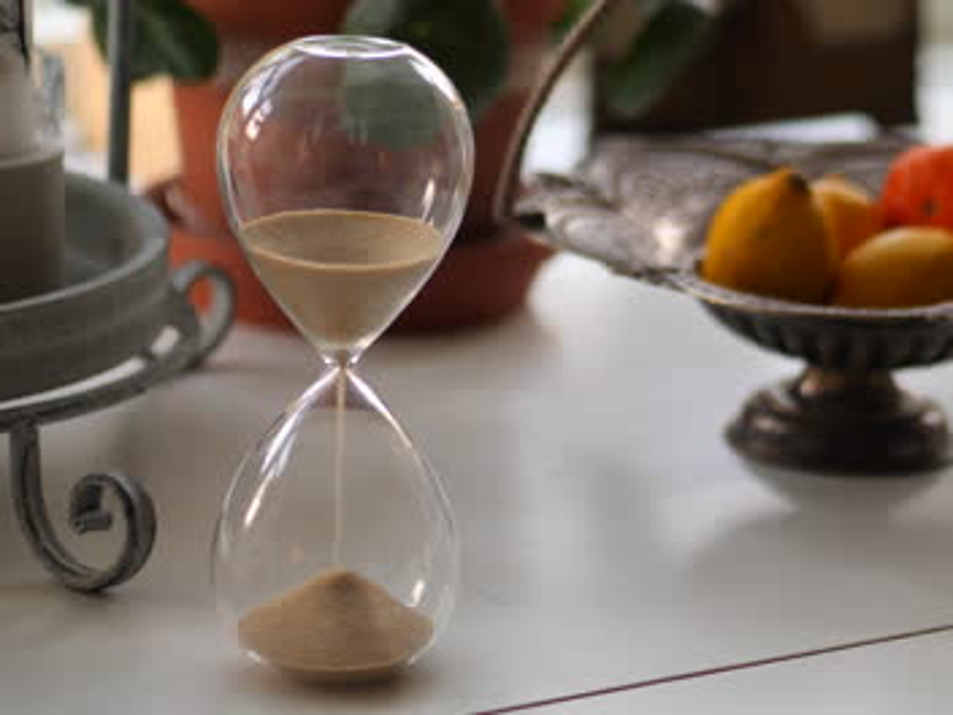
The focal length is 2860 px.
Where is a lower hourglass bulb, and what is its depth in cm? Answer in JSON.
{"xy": [337, 543], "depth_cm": 114.5}
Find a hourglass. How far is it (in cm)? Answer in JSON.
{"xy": [342, 285], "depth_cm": 108.6}
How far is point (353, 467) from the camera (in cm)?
114.3
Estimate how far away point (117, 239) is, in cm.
134.3
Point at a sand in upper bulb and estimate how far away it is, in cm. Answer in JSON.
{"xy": [342, 272], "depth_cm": 108.5}
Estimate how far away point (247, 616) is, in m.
1.15
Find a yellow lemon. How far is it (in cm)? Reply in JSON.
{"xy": [770, 242], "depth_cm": 133.6}
